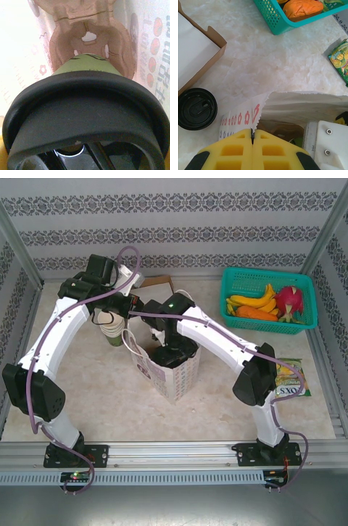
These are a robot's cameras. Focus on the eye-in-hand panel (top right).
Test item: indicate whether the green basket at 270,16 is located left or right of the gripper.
right

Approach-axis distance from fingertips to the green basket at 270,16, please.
0.390 m

